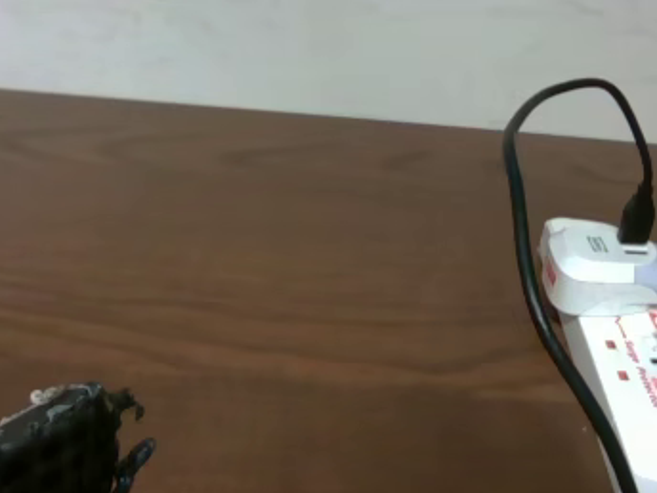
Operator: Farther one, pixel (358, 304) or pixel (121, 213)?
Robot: pixel (121, 213)
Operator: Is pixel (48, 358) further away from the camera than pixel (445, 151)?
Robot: No
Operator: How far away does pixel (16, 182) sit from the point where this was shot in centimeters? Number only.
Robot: 50.5
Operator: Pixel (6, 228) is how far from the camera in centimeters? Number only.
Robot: 45.2
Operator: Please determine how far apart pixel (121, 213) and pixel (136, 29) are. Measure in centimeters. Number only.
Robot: 22.3
